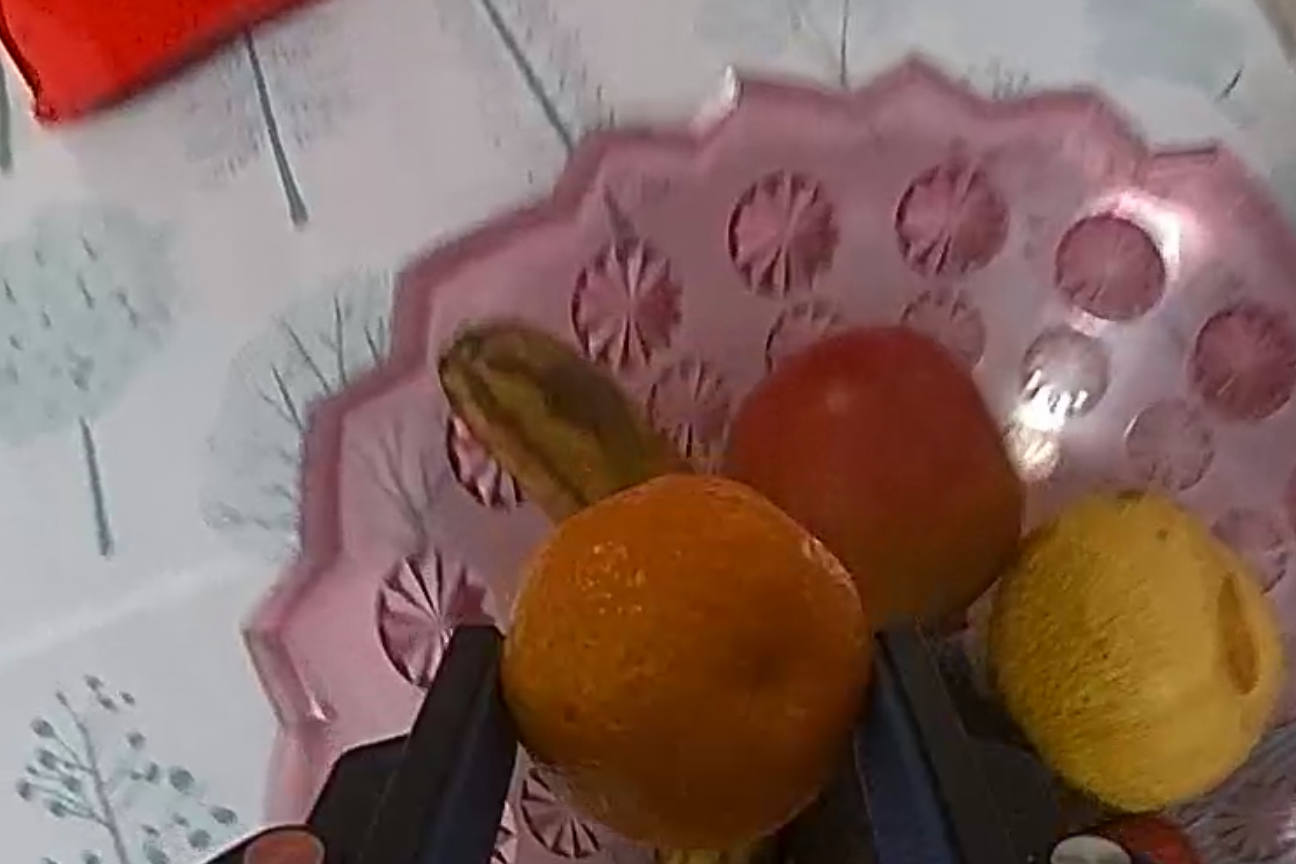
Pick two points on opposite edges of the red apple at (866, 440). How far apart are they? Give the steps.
Physical size ≈ 6.4 cm
Edges: (786, 356), (996, 576)
Size in pixels = √((996 − 786)² + (576 − 356)²) = 304 px
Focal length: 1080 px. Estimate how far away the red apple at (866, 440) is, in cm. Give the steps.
Distance from the camera = focal length × physical size ÷ size in pixels = 1080 × 6.4 ÷ 304 = 22.7 cm
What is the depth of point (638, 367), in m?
0.25
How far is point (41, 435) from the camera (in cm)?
27.7
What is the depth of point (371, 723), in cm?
19.2
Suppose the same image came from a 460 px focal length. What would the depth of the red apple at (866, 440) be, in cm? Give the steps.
Distance from the camera = focal length × physical size ÷ size in pixels = 460 × 6.4 ÷ 304 = 9.7 cm
